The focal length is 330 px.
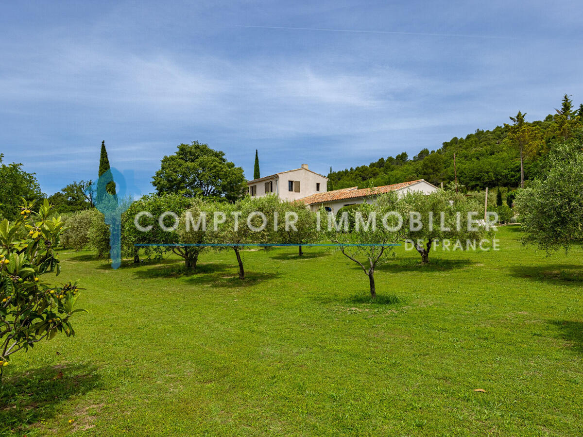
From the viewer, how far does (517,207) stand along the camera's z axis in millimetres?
17703

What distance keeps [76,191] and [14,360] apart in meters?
71.1

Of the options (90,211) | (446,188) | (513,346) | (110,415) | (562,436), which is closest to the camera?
(562,436)

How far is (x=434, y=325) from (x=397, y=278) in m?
8.18

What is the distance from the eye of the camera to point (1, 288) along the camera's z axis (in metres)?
4.49

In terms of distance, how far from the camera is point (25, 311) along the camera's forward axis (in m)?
5.07

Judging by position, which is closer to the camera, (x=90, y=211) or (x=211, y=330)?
(x=211, y=330)

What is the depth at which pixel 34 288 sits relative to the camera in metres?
5.11

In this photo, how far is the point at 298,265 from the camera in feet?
79.7

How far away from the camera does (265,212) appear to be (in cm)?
1869

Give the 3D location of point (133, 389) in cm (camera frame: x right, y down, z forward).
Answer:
(-318, 345, 667)

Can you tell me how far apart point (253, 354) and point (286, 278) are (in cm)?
1099

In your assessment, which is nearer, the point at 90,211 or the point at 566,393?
the point at 566,393

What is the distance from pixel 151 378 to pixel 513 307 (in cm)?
1190

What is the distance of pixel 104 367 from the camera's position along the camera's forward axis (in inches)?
305

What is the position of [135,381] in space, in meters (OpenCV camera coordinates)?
(-3.31, 3.45, 7.00)

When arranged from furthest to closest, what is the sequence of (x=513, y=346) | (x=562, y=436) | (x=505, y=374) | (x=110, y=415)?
1. (x=513, y=346)
2. (x=505, y=374)
3. (x=110, y=415)
4. (x=562, y=436)

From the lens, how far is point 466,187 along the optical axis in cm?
7156

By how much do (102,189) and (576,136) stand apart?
59.8m

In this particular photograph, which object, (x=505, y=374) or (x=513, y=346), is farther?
(x=513, y=346)

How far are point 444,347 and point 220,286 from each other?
39.4 feet

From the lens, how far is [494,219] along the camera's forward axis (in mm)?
26281

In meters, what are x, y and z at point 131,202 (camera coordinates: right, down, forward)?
(-12.15, -1.20, 25.08)
